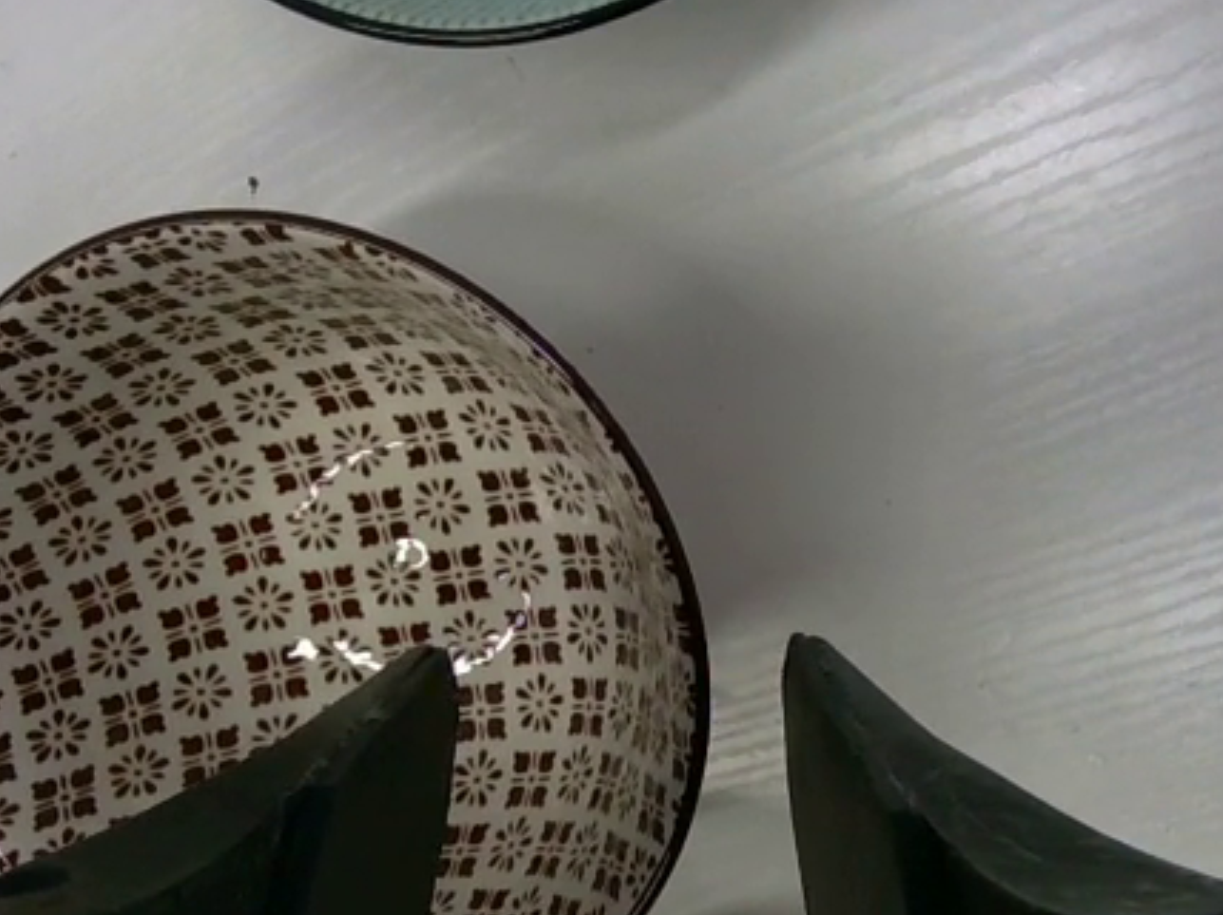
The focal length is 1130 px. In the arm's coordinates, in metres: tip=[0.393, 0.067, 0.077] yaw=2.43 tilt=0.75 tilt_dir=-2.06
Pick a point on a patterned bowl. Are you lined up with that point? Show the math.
Patterned bowl: at (243, 457)
Going straight down, the gripper lands at: (643, 640)
Gap right in the picture ≈ -0.073 m
Gap up in the picture ≈ 0.025 m
Picture right, in the arm's axes = (cos(yaw), sin(yaw)) = (cos(2.43), sin(2.43)) = (-0.757, 0.653)
Picture up, in the arm's axes = (-sin(yaw), cos(yaw)) = (-0.653, -0.757)
Move = gap right · picture right + gap up · picture up = -0.073 · (-0.757, 0.653) + 0.025 · (-0.653, -0.757) = (0.039, -0.067) m
New position = tip + move = (0.393, 0.067) + (0.039, -0.067) = (0.432, 0.000) m
Length of the move = √(0.039² + (-0.067)²) = 0.078 m
Lined up (within 0.02 m)? 0.078 ≥ 0.02, so no
